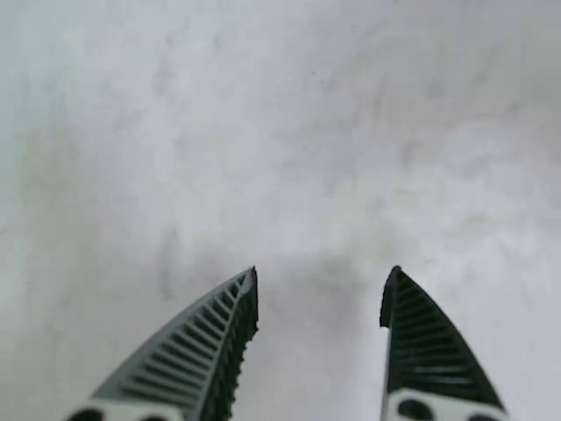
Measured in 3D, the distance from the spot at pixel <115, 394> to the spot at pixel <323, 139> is 10.1cm.
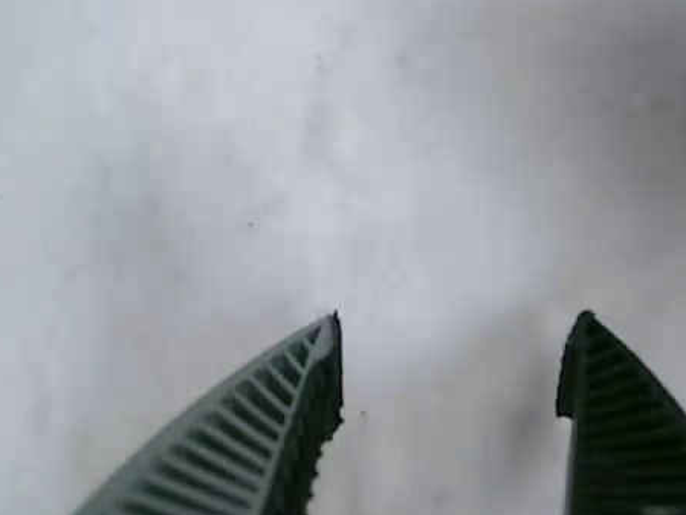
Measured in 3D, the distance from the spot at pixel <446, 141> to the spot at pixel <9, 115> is 13.6cm.
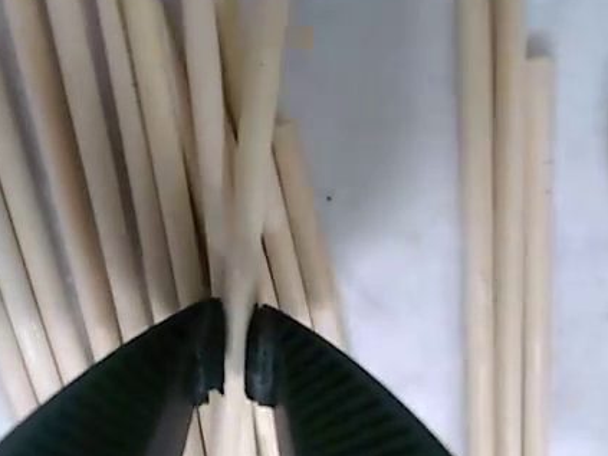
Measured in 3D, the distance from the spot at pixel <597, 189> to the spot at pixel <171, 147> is 9.1cm.
